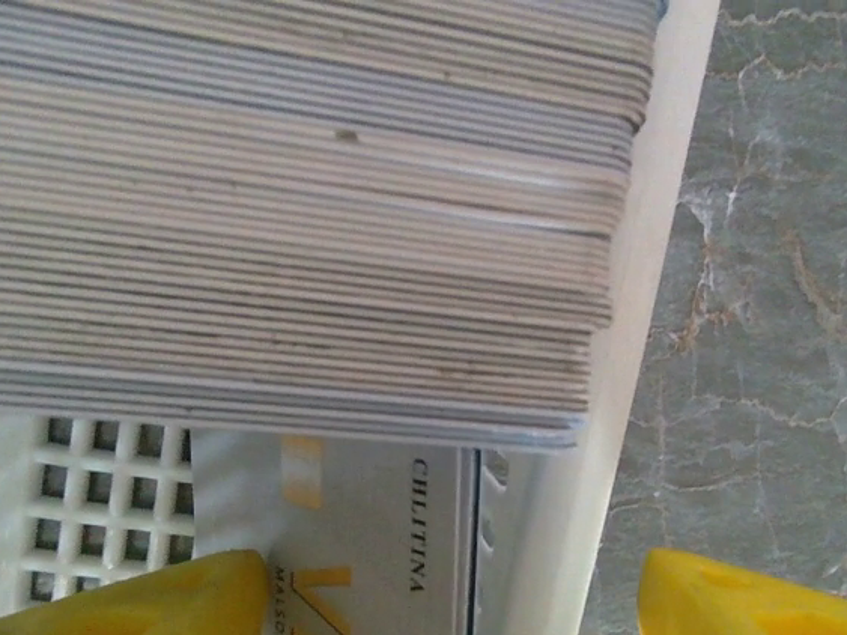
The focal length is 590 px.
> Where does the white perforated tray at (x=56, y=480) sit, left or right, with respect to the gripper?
left
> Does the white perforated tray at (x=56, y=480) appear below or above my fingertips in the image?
above
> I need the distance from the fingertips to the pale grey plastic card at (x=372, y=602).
1.6 cm
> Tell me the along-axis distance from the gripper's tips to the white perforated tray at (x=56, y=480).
1.3 cm
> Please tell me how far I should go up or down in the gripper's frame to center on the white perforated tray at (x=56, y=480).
0.9 cm up
